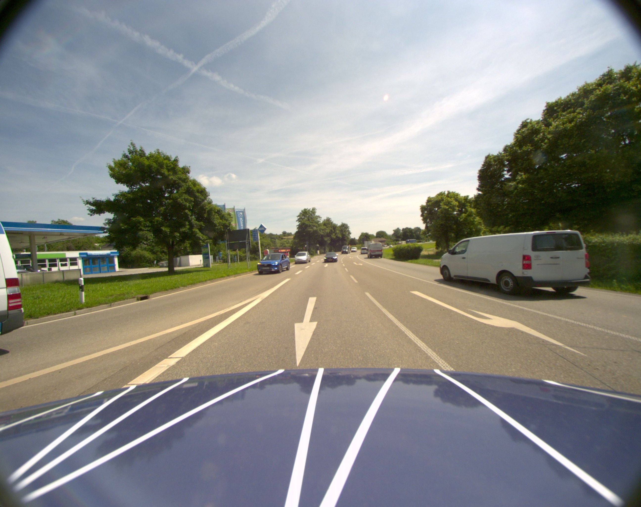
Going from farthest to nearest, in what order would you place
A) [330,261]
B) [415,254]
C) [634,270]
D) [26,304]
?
[330,261] > [415,254] > [634,270] > [26,304]

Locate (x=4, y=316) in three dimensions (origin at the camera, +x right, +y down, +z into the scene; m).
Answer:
(-5.69, 1.09, 4.04)

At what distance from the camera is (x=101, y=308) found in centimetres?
831

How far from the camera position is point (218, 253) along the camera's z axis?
5594 centimetres

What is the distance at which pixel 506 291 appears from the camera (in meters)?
6.81

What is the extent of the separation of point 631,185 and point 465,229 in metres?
17.9

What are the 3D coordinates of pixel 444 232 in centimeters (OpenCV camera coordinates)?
(1632, -310, 2990)

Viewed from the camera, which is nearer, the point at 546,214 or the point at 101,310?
the point at 101,310

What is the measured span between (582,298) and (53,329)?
13722 mm

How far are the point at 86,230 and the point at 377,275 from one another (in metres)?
28.4

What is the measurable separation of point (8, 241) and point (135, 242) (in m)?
19.1

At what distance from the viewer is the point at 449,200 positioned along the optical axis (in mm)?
28240

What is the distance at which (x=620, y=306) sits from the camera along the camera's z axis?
19.0 feet

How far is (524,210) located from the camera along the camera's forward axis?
40.9 ft

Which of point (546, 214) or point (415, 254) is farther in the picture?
point (415, 254)

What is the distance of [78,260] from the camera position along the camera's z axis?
3696 centimetres

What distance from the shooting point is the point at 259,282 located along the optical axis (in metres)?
14.0

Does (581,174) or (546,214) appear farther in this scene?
(546,214)

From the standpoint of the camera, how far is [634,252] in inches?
278

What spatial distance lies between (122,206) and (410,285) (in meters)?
22.6

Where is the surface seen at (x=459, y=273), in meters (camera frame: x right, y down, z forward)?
(5.57, 0.72, 9.10)

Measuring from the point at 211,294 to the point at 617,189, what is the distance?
58.0 feet

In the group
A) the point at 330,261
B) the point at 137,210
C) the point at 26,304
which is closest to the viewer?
the point at 26,304
